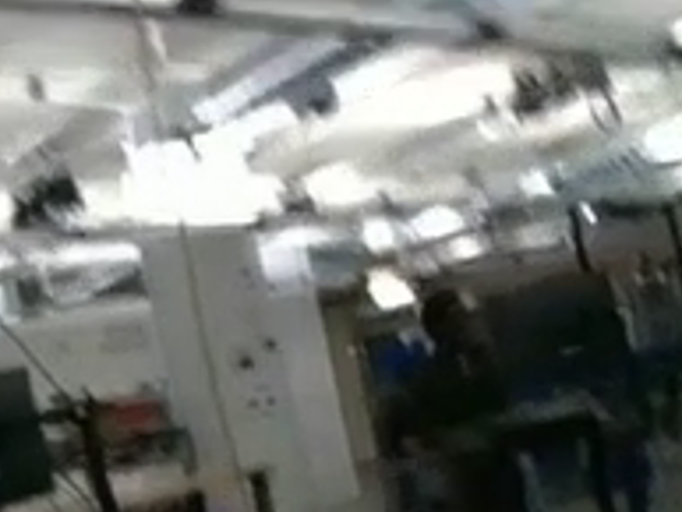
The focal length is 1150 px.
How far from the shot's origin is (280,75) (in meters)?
5.442

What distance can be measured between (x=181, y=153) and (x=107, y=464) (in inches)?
95.33

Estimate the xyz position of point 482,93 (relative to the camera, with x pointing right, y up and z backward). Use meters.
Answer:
(0.691, 0.768, -5.621)

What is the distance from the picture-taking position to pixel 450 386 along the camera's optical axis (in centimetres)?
494.3

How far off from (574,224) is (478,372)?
3.731 feet

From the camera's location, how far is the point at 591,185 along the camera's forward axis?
18.292 feet

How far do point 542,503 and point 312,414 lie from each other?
1.190m

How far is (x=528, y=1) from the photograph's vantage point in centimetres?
458.8

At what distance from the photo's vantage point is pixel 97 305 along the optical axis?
550.9 cm

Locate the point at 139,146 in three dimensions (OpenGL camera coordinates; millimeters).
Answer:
(-939, 499, -5617)

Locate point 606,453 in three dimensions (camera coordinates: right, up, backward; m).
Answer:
(1.152, -0.858, -4.839)

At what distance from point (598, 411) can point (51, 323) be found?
253.6 cm

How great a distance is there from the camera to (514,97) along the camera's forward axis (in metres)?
5.646

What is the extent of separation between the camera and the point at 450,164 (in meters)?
5.686

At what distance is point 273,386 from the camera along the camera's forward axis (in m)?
5.528

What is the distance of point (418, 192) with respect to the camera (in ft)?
18.712
